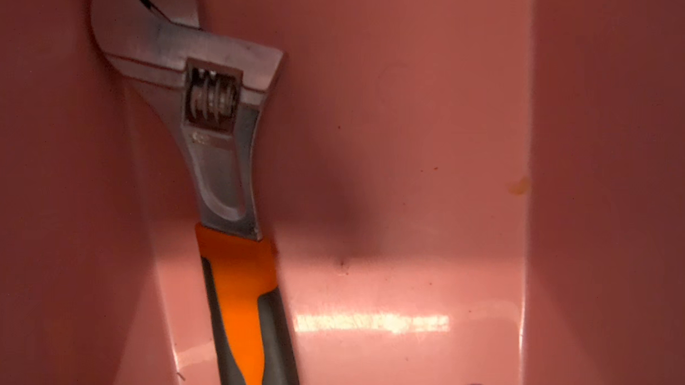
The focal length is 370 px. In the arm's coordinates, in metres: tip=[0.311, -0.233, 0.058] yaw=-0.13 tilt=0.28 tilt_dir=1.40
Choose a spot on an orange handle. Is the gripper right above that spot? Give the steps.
Orange handle: at (254, 350)
Going straight down, the gripper lands at: (302, 293)
Offset right in the picture ≈ -0.015 m
Offset up in the picture ≈ -0.013 m
Picture right, in the arm's axes = (cos(yaw), sin(yaw)) = (cos(-0.13), sin(-0.13)) = (0.992, -0.130)
Picture up, in the arm's axes = (-sin(yaw), cos(yaw)) = (0.130, 0.992)
Move = offset right × picture right + offset up × picture up = -0.015 × (0.992, -0.130) + (-0.013) × (0.130, 0.992) = (-0.017, -0.011) m
Target = tip + move = (0.311, -0.233) + (-0.017, -0.011) = (0.294, -0.244) m
Length of the move = √((-0.017)² + (-0.011)²) = 0.02025 m
Lined up (within 0.02 m)? 0.02025 ≥ 0.02, so no
